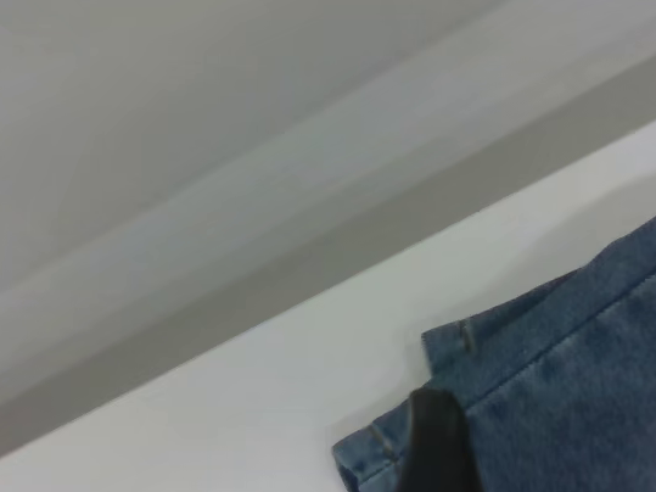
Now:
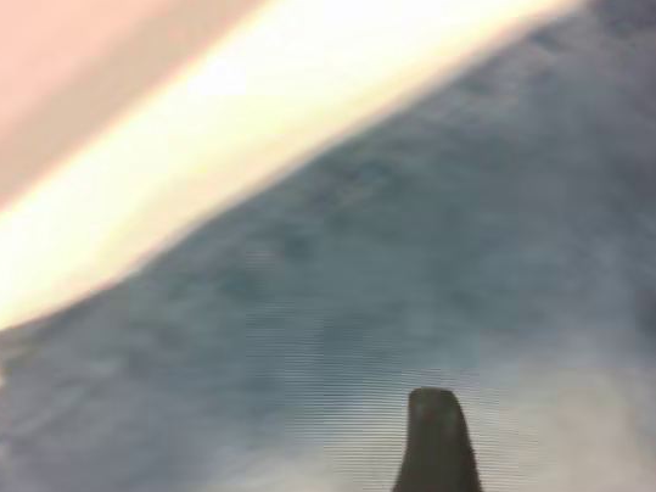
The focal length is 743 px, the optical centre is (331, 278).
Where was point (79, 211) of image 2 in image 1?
[578, 206]
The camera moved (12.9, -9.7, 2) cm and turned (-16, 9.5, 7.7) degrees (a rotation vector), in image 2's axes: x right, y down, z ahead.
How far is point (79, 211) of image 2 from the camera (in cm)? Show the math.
In image 1: (578, 206)
Lens distortion: small
Without the rotation = (578, 206) rotated by (16, -9.5, -7.7) degrees = (433, -34)
Disparity in x = 433 - 79 = 354 px
Pixels from centre = 433 - 331 = 102 px
Depth = (focal length * move right - pixels from centre * move ahead) / disparity = (743 * 12.9 - 102 * 2) / 354 = (9584.7 - 204) / 354 = 9380.7 / 354 = 26.5 cm
